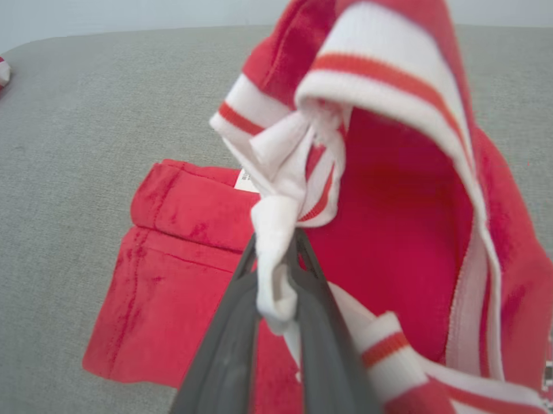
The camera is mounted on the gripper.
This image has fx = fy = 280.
> how far is the spot at (169, 299) from the spot at (179, 142) in real life
I need it in mm. Format: JSON
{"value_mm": 137}
> Quick one: depth of the spot at (139, 278) (mm)? Format: JSON
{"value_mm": 190}
> Camera-to-spot at (179, 142) range (mm)? Format: JSON
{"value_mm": 252}
